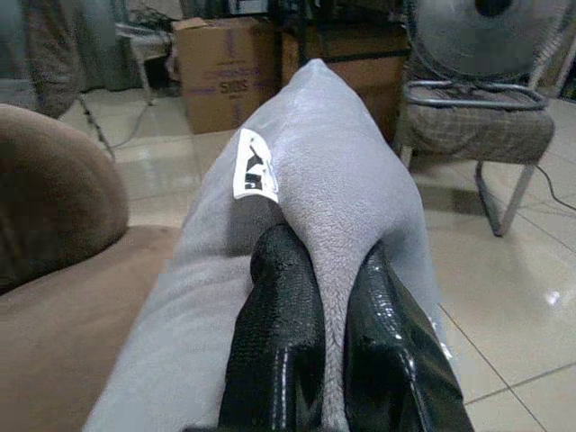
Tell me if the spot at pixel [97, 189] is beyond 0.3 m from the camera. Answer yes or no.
Yes
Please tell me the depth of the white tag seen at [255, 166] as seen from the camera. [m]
Approximately 0.109 m
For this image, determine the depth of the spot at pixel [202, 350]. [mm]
Approximately 85 mm
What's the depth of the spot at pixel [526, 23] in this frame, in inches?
Approximately 39.4 in
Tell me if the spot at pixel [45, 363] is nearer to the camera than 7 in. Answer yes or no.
No
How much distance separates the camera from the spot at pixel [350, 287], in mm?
Approximately 68 mm
